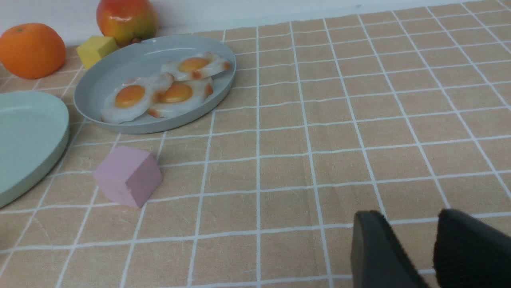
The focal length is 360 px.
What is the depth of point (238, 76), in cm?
43.4
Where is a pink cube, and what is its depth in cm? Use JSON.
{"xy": [126, 173], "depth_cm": 28.5}
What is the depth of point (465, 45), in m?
0.43
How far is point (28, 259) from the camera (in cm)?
27.6
